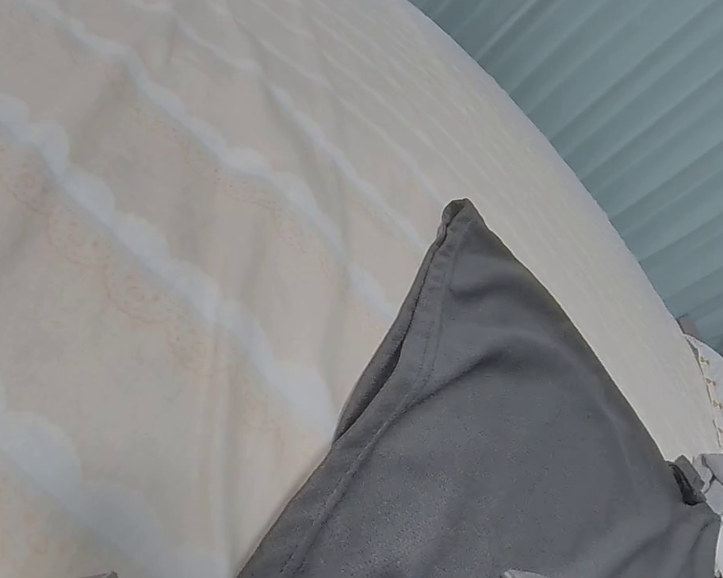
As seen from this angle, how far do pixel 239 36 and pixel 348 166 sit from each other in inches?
5.35

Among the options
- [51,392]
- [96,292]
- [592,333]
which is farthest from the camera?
[592,333]

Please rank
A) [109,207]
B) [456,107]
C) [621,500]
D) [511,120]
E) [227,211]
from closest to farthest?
[109,207] < [227,211] < [621,500] < [456,107] < [511,120]

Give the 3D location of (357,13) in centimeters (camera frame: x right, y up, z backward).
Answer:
(0.5, 40.0, -56.0)

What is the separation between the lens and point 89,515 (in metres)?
0.080

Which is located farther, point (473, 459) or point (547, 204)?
point (547, 204)

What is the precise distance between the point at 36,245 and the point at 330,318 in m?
0.114

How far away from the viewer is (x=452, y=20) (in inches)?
53.47

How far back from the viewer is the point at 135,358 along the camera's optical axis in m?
0.113

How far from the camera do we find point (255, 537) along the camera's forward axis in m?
0.104

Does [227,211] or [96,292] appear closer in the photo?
[96,292]

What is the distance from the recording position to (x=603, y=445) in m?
0.286

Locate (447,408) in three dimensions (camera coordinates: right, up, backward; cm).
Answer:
(4.1, -5.4, -18.6)

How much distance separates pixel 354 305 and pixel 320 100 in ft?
0.580

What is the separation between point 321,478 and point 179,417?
5.1cm

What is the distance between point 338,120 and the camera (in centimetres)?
28.4

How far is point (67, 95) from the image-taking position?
152 mm

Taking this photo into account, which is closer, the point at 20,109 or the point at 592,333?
the point at 20,109

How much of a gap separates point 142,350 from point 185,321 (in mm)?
19

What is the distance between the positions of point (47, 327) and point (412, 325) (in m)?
0.155

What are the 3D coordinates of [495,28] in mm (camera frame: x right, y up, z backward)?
(466, 901, -1324)

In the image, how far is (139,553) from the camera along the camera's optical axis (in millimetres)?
82

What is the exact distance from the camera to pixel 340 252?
0.654 feet
